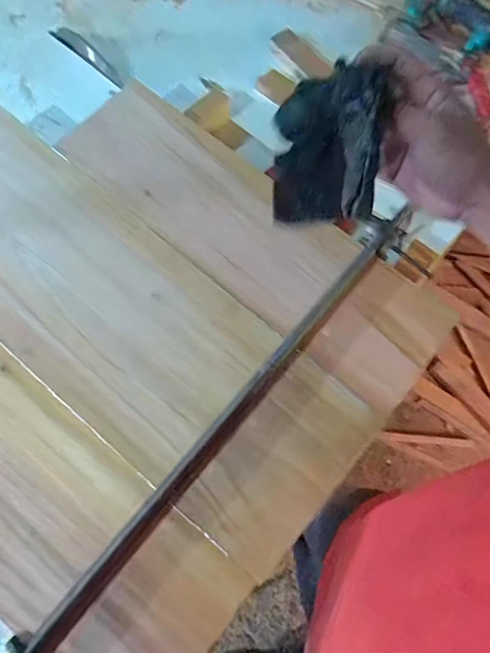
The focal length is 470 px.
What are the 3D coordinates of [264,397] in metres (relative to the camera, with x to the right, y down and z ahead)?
(0.025, 0.091, 0.598)

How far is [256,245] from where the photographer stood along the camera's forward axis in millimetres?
656

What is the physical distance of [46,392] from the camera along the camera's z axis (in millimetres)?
577

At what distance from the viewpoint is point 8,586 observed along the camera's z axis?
515 mm

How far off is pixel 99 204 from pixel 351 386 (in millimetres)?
428

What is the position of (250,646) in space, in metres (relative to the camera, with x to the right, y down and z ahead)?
(0.013, 0.837, 1.229)

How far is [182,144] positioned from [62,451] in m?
0.460

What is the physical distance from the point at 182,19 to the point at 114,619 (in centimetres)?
96.6

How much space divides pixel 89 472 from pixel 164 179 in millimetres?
414

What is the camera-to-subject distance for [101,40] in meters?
0.820

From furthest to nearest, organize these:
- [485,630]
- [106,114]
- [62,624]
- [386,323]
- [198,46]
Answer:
[198,46] > [106,114] > [386,323] > [62,624] > [485,630]

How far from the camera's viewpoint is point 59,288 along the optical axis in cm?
62.0

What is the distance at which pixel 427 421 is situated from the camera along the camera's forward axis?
1421mm

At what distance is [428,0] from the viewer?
32.59 inches

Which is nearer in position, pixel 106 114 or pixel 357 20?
pixel 106 114

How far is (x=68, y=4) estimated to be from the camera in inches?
34.04

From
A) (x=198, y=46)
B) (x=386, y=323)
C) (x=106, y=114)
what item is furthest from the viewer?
(x=198, y=46)

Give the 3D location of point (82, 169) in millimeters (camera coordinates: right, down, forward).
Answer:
(-236, -228, 682)

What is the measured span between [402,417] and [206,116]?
3.411 feet

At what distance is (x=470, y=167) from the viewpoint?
0.336 meters

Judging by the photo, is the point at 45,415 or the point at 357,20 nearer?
the point at 45,415

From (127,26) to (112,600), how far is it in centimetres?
93.8

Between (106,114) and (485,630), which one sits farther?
(106,114)
